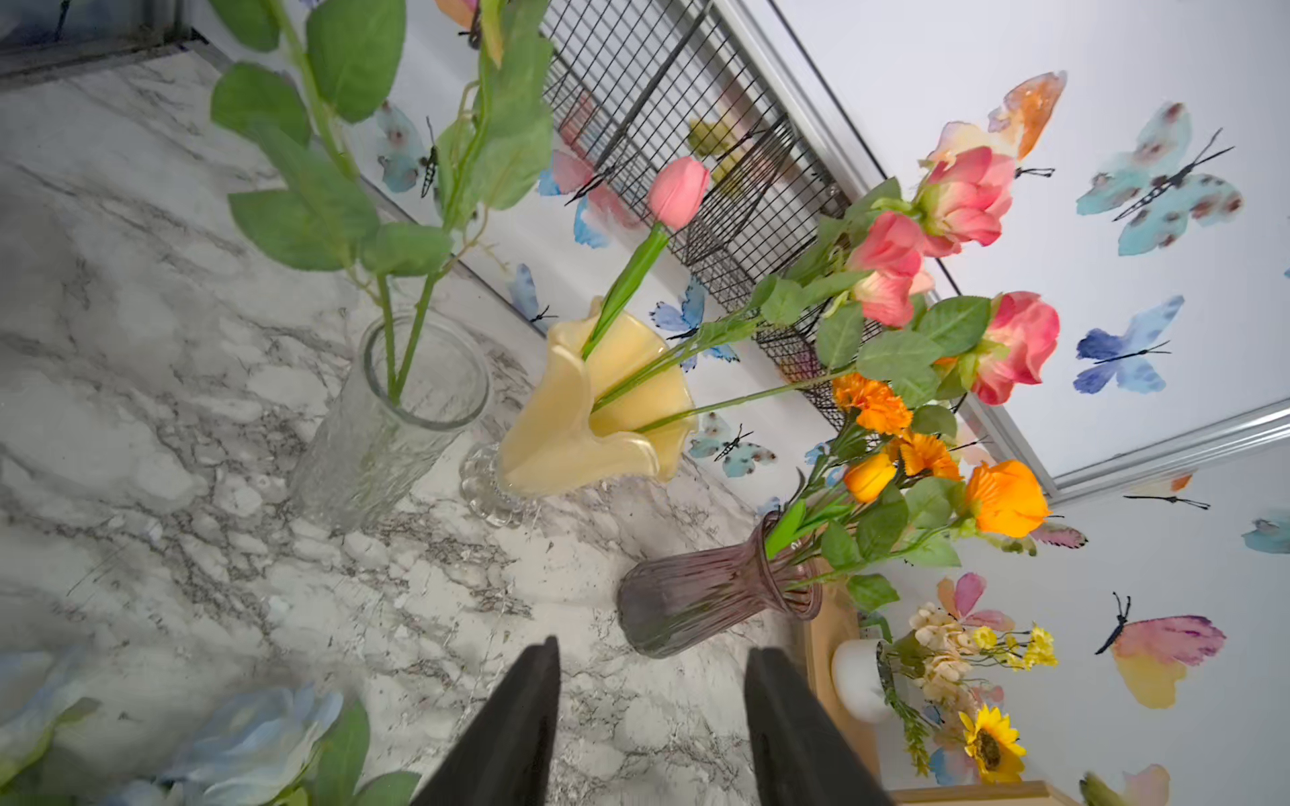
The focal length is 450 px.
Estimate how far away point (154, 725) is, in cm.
26.9
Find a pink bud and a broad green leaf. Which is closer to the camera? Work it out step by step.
Pink bud: at (674, 199), depth ≈ 30.6 cm
Broad green leaf: at (356, 29), depth ≈ 15.8 cm
Depths: 15.8 < 30.6
Closer to the camera: broad green leaf
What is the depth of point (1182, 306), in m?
0.518
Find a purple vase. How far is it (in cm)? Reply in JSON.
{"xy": [687, 597], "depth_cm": 45.2}
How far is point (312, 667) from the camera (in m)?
0.328
